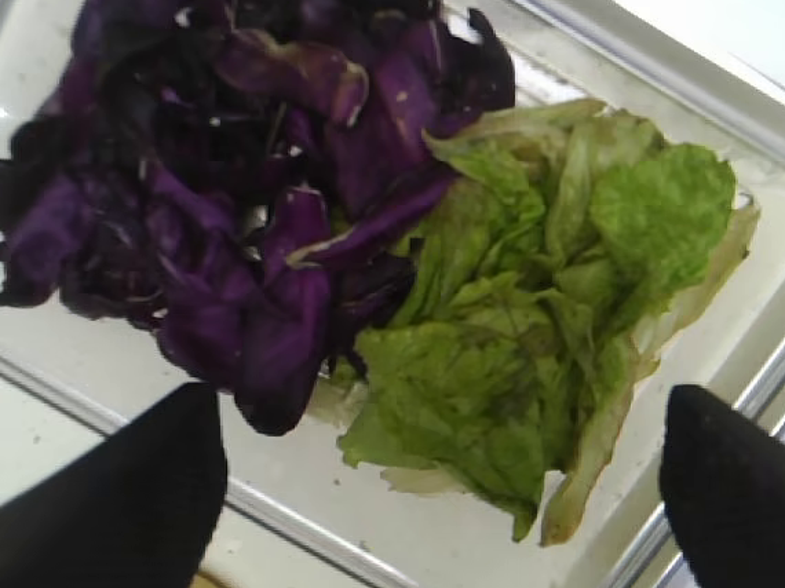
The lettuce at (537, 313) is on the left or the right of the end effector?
Right.
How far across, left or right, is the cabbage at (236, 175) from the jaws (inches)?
Left 2.0 inches.
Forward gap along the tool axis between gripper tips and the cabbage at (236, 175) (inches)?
Roughly 2.5 inches.
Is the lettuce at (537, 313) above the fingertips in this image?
Yes.
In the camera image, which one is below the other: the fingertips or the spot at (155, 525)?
The spot at (155, 525).
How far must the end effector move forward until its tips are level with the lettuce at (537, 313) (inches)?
Roughly 1.9 inches.
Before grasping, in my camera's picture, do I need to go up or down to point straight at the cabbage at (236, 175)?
Up.
